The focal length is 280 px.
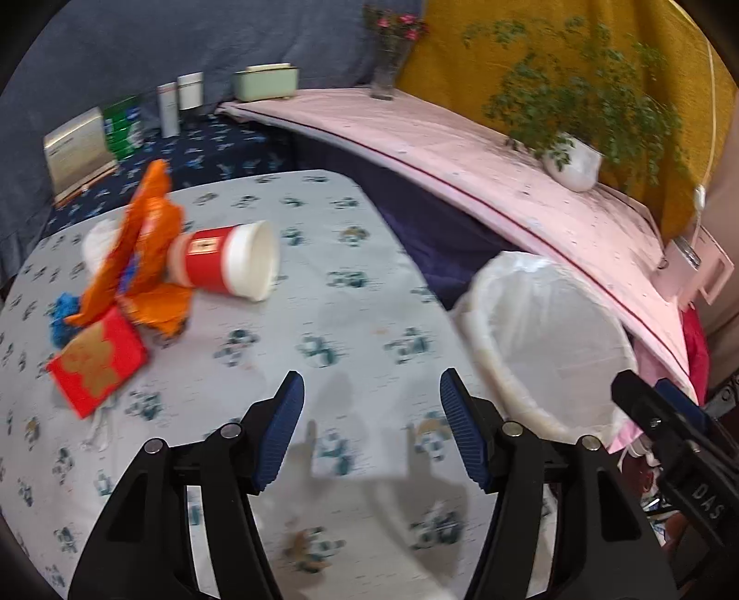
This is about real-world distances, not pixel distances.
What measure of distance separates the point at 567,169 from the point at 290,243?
0.674 m

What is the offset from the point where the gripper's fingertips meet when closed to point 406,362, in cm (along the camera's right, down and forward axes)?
(2.8, 1.5, 8.8)

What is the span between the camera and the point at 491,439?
0.071 meters

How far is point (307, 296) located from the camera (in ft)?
0.822

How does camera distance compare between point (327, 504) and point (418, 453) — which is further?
point (418, 453)

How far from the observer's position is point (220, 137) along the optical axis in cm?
61.8

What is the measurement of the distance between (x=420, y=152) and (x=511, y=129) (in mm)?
317

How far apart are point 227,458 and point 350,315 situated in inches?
7.31

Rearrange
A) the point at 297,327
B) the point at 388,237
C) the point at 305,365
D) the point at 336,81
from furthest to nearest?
the point at 336,81
the point at 388,237
the point at 297,327
the point at 305,365

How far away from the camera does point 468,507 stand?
0.481ft

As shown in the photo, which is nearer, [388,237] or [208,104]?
[388,237]

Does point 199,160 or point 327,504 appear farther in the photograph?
point 199,160

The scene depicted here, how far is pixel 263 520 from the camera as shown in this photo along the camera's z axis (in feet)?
0.416

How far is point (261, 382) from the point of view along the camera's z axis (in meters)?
0.190

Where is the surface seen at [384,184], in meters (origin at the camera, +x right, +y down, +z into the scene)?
(0.034, -0.276, 0.643)

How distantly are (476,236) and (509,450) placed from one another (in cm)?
52.9

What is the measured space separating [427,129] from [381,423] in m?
0.698

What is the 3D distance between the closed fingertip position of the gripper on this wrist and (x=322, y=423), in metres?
0.077

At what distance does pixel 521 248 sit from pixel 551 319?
0.119 metres

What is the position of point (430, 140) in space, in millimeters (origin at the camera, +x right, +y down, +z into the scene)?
(132, -354, 550)

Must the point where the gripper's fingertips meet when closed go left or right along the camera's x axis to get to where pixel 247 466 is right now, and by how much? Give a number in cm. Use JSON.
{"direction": "left", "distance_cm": 3.3}

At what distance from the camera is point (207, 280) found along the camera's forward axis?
8.13 inches

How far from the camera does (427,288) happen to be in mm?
284

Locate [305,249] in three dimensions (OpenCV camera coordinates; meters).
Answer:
(-0.070, -0.054, 0.294)

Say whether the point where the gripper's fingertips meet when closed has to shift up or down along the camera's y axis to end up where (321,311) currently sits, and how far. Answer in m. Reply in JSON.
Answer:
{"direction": "up", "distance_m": 0.024}

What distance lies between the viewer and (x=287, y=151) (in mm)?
709

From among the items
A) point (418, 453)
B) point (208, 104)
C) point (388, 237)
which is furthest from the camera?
point (208, 104)
